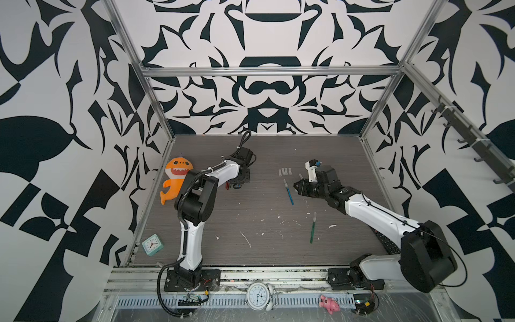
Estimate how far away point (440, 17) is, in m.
0.755
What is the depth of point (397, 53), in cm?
89.8
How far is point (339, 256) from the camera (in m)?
0.818
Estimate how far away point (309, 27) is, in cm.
81.6
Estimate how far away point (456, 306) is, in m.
0.706
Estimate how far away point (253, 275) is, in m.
0.776
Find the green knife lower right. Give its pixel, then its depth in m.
(314, 218), 0.897 m
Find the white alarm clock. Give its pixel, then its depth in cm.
(259, 294), 68.9 cm
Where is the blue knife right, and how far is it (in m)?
(290, 196), 0.976 m
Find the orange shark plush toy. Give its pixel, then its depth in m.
(176, 169), 0.959 m
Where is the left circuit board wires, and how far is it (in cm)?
(193, 300), 72.2 cm
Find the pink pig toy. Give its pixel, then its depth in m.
(329, 303), 0.689 m
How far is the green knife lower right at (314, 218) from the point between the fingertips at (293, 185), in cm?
18.1
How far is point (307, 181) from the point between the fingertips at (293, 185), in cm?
10.7
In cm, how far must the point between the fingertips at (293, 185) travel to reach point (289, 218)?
15.7
